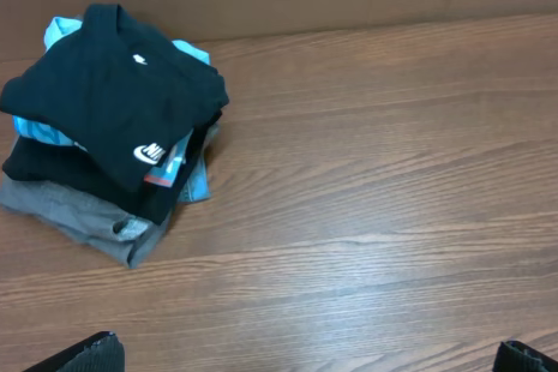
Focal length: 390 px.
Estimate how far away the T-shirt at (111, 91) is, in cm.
39.2
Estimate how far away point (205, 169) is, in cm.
58.5
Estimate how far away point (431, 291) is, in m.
0.537
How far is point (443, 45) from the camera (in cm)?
67.9
